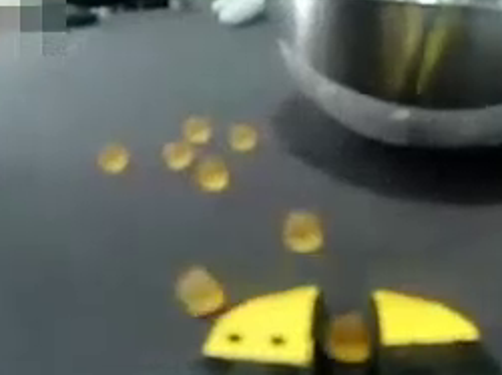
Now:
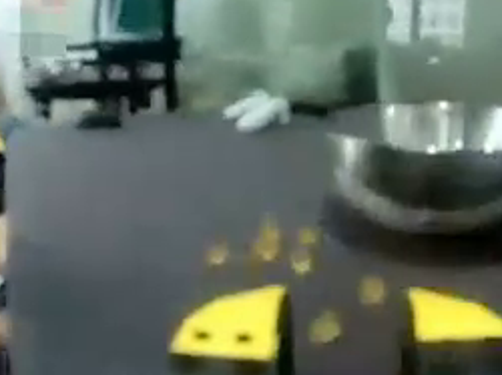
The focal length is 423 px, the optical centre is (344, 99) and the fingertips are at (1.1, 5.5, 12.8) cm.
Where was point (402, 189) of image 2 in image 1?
[373, 76]
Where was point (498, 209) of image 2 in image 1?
out of view
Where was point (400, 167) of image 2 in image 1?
[372, 43]
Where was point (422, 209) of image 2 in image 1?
[401, 105]
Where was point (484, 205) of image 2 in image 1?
[492, 106]
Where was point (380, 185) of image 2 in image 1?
[344, 70]
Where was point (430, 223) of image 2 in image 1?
[412, 127]
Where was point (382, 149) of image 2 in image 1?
[349, 18]
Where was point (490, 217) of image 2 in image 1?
[500, 130]
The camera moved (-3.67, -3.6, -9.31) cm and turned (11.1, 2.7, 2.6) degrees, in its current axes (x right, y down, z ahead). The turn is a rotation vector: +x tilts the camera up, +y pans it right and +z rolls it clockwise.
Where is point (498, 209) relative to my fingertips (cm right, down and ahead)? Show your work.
Same point in image 1: out of view, so can't triangulate
Depth ≈ 27.7 cm
Right of the camera ≈ 10.9 cm
Down from the camera ≈ 7.8 cm
Offset = (right, down, depth) - fingertips = (10.9, 7.8, 27.7) - (1.1, 5.5, 12.8) = (9.8, 2.3, 14.9) cm
Between the fingers? no
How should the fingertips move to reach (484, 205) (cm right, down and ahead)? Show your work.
Same point in image 1: (492, 106)
Lens distortion: too large to triangulate
Depth ≈ 26.7 cm
Right of the camera ≈ 9.4 cm
Down from the camera ≈ 7.1 cm
Offset = (right, down, depth) - fingertips = (9.4, 7.1, 26.7) - (1.1, 5.5, 12.8) = (8.3, 1.6, 13.9) cm
Between the fingers? no
